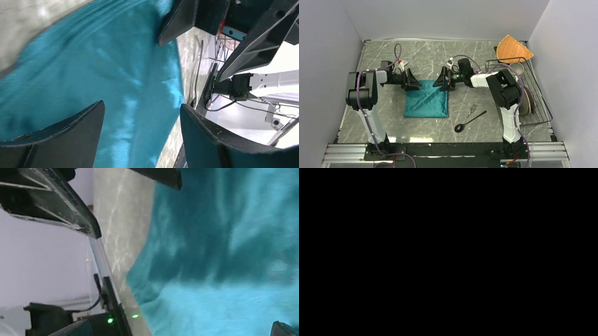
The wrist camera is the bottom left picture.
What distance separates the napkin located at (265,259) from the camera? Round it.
16 cm
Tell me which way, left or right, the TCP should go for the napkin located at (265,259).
right
